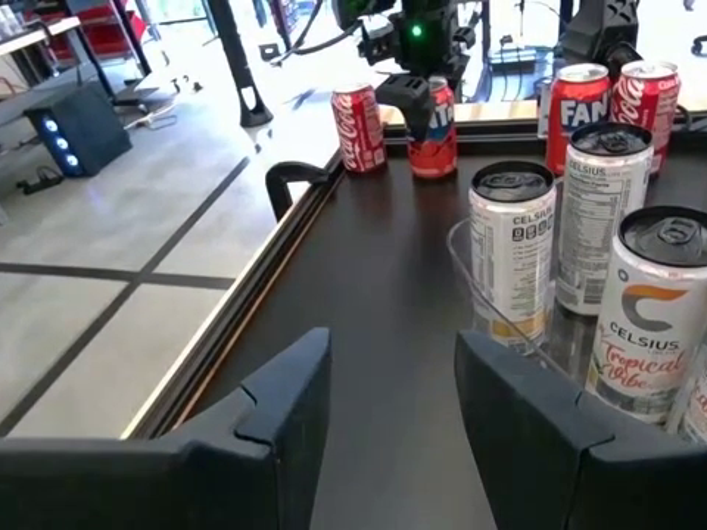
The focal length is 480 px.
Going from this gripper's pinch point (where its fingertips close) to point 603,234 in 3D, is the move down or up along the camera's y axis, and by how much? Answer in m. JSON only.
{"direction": "up", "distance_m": 0.043}

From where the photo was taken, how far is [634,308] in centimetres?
26.3

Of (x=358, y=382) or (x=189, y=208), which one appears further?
(x=189, y=208)

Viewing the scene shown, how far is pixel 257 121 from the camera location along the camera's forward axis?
3.62m

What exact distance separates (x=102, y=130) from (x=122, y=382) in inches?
97.96

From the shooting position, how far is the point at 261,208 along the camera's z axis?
2.63 meters

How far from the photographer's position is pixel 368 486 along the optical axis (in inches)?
13.41

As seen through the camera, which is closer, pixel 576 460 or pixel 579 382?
pixel 576 460

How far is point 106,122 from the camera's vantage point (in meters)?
3.56

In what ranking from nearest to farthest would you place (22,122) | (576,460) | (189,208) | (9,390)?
(576,460) < (9,390) < (189,208) < (22,122)

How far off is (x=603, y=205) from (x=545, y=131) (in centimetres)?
36.1

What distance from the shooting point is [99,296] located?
2.25 meters

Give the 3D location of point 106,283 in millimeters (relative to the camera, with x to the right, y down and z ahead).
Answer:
(-1214, 91, 2334)

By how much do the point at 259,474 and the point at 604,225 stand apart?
0.37 meters

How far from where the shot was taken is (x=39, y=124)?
3.28 metres

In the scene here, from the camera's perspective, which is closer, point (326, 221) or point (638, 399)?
point (638, 399)

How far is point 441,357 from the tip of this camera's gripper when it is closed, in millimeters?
325

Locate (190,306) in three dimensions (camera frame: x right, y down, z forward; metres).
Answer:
(-0.702, 0.182, 2.053)

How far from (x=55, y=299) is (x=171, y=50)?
12.024ft

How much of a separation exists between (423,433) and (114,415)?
5.255 ft

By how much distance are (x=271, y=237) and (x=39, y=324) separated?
6.828ft

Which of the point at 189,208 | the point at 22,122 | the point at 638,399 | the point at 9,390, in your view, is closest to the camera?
the point at 638,399

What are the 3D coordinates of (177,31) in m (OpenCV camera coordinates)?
(-1.809, -2.396, 4.888)

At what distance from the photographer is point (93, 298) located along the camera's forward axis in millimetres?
2250

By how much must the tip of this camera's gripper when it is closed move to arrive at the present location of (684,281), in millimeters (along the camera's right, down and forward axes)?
(157, -12, 130)

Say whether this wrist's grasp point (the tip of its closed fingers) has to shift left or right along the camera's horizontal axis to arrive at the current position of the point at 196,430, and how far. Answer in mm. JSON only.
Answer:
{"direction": "left", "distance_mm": 30}

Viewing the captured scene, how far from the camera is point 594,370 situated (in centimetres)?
32.1
